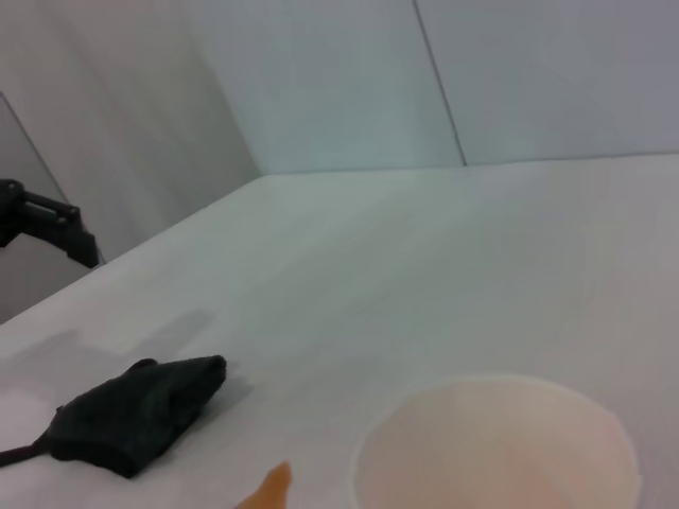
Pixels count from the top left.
Q1. Could you estimate how far the surface at column 398, row 98 is from the camera (inches)?
A1. Approximately 25.3 inches.

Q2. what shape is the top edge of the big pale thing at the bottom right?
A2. It's rounded, like a smooth dome or arc.

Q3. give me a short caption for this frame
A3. Crumpled dark cloth on a white table

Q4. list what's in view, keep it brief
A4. dark cloth, black jointed part, pale rounded object, orange tip, white table, pale wall panels

Q5. Find which of the surface at column 324, row 315 and the rag at column 139, row 415 lies farther from the camera.
A5. That's the surface at column 324, row 315.

